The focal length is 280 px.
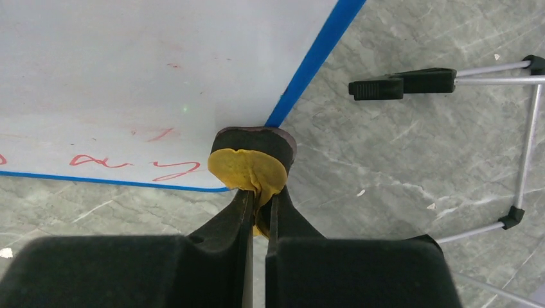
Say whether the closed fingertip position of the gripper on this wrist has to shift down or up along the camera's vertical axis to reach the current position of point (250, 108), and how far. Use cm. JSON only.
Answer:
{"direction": "up", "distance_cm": 3.6}

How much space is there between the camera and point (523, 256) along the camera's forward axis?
29.6 centimetres

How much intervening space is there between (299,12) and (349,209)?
0.193 m

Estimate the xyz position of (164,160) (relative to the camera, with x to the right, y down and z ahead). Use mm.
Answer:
(-63, 4, 155)

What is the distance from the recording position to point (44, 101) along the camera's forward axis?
10.4 centimetres

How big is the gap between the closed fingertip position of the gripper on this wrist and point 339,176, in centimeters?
9.4

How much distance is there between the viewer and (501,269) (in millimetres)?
294

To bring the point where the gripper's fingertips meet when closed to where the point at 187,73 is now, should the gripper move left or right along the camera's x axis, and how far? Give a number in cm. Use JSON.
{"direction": "left", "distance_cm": 2.3}

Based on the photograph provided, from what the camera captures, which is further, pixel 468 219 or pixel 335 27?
pixel 468 219

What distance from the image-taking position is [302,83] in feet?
0.313

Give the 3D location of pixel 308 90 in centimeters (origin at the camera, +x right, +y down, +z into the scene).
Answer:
(2.2, -4.5, 20.1)

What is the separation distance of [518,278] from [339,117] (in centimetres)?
28.9

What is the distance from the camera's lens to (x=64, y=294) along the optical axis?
3.1 cm

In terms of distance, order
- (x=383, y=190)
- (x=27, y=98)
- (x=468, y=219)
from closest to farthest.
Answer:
(x=27, y=98)
(x=383, y=190)
(x=468, y=219)

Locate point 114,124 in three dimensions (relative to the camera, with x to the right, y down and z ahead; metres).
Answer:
(-0.070, -0.012, 0.119)

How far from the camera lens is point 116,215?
0.655ft

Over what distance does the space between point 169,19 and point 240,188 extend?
0.071m

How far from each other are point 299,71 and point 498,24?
219mm

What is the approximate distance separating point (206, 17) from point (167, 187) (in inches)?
6.05

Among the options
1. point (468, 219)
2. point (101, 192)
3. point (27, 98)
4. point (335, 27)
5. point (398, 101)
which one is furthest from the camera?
point (468, 219)

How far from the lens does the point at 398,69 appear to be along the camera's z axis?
0.209 meters

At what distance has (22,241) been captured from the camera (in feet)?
0.631

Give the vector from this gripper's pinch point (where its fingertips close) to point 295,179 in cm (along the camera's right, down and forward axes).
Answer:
(2.0, 0.3, 7.0)

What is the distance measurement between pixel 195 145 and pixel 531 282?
0.397 metres

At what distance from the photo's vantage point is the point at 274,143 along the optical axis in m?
0.114

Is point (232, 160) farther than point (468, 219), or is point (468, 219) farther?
point (468, 219)

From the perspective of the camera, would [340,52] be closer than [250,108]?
No
